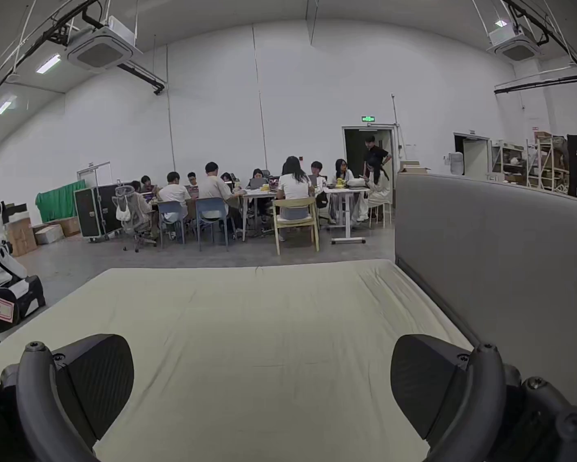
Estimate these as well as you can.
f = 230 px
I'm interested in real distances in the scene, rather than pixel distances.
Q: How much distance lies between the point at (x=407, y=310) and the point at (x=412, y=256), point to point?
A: 34.6 cm or so.
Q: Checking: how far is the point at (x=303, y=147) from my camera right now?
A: Close to 567.7 cm.
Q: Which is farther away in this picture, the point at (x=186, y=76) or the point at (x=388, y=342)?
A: That would be the point at (x=186, y=76).
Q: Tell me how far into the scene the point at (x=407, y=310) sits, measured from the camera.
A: Estimated at 83.1 cm.
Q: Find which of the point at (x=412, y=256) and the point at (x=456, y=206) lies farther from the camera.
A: The point at (x=412, y=256) is the more distant one.
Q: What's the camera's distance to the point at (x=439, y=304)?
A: Depth: 81.7 cm.
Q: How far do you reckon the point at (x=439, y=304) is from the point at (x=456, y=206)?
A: That's roughly 40.4 cm.
